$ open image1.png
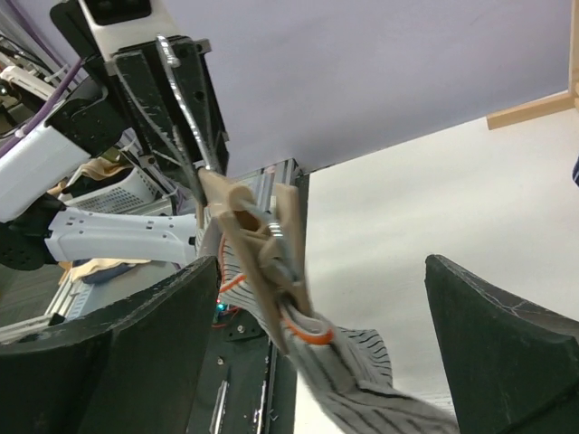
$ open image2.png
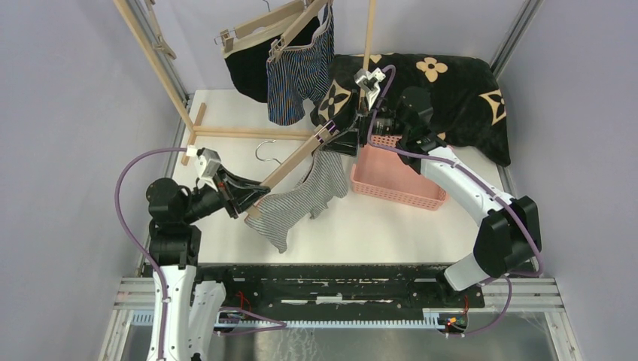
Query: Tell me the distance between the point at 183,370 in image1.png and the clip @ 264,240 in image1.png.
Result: 0.044m
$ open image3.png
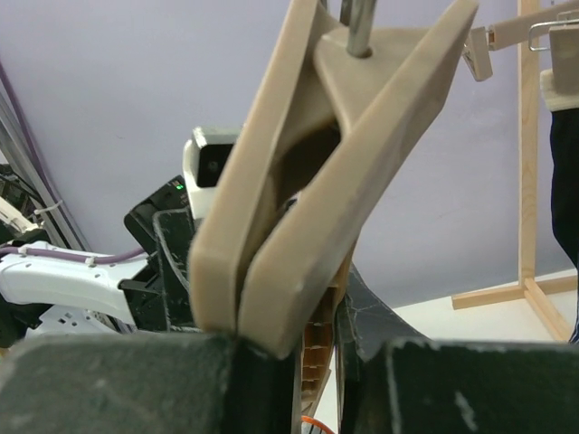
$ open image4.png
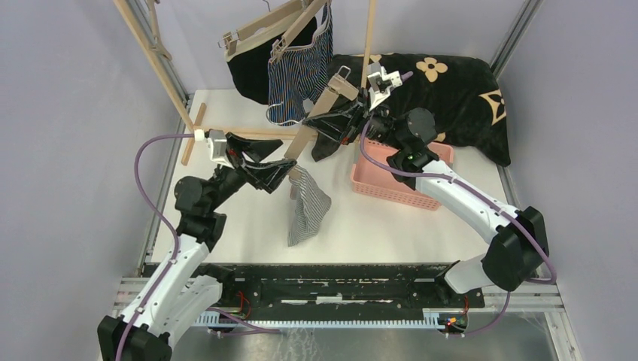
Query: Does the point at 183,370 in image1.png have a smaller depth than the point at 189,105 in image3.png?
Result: Yes
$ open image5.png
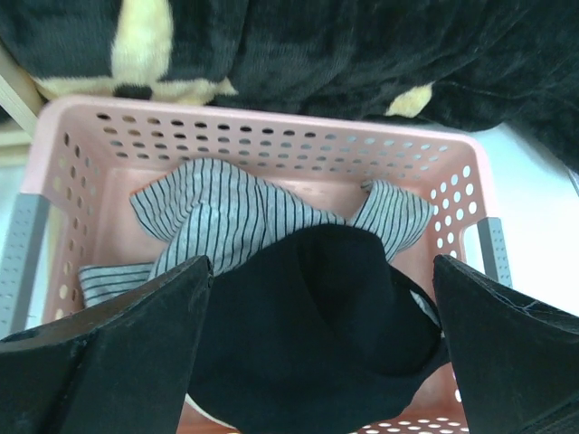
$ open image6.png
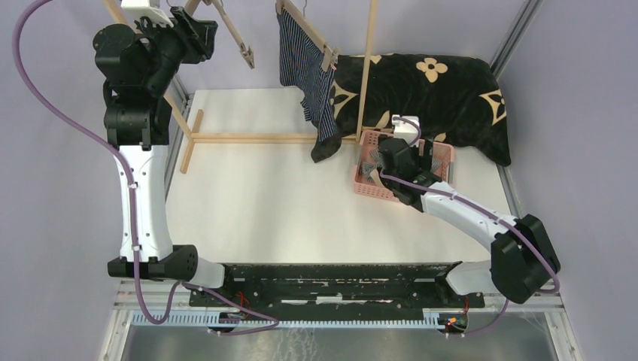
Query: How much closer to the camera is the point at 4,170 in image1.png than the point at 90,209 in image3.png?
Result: 0.307m
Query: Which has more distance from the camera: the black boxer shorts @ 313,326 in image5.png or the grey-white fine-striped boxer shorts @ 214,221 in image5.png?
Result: The grey-white fine-striped boxer shorts
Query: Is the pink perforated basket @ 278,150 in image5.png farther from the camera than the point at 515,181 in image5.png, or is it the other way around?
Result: The point at 515,181 in image5.png
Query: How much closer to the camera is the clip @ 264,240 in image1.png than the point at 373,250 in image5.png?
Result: 0.117m
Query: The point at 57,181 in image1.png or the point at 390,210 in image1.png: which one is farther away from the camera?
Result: The point at 390,210 in image1.png
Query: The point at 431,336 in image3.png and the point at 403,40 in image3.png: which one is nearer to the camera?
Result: The point at 403,40 in image3.png
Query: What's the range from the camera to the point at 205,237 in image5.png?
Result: 0.257m
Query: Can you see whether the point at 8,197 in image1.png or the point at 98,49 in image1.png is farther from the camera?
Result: The point at 8,197 in image1.png
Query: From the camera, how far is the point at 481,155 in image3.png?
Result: 0.685m
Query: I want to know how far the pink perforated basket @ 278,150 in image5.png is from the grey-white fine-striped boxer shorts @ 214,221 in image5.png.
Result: 0.074m
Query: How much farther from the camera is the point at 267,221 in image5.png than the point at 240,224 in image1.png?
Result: 0.139m
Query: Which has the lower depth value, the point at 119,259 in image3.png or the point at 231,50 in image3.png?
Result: The point at 119,259 in image3.png
